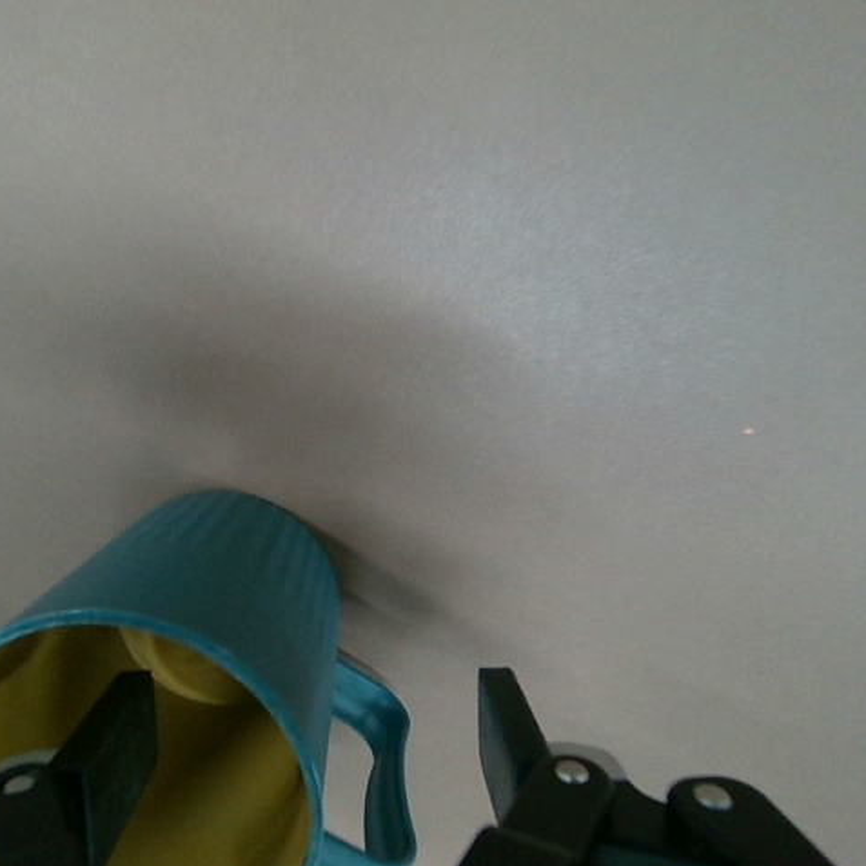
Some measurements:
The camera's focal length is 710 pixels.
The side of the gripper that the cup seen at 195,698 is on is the left.
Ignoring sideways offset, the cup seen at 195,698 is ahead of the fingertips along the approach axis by 0.053 m.
